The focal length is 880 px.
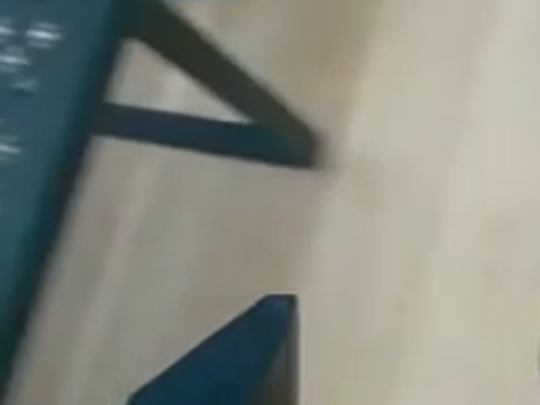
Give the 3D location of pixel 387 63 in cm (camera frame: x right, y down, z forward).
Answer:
(5.0, -5.9, 36.6)

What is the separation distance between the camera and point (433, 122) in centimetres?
35.0

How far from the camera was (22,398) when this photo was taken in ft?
1.290

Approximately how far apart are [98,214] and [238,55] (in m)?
0.096

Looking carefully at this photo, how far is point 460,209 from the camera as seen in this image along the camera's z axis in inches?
13.21

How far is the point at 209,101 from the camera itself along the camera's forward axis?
0.396 meters

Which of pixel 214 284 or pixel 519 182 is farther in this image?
pixel 214 284

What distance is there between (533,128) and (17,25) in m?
0.195

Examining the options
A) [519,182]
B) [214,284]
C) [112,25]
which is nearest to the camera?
[112,25]

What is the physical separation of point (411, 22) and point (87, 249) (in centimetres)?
17.5

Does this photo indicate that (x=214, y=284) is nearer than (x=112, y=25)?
No

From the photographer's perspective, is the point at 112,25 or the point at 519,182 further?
the point at 519,182

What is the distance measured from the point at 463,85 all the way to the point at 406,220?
0.060 metres

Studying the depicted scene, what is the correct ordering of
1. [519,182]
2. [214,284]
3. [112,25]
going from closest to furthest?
[112,25] → [519,182] → [214,284]

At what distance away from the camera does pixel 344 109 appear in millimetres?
367

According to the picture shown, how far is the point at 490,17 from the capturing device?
0.352 meters

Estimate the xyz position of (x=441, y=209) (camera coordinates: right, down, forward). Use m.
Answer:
(0.068, 0.003, 0.339)

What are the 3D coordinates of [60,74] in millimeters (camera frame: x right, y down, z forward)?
(-53, -33, 228)

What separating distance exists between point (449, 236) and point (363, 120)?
2.48 inches

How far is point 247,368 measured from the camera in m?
0.083

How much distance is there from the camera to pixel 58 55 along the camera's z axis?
0.230 meters

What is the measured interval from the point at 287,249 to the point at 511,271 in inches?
3.62

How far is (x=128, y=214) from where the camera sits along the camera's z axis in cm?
39.7
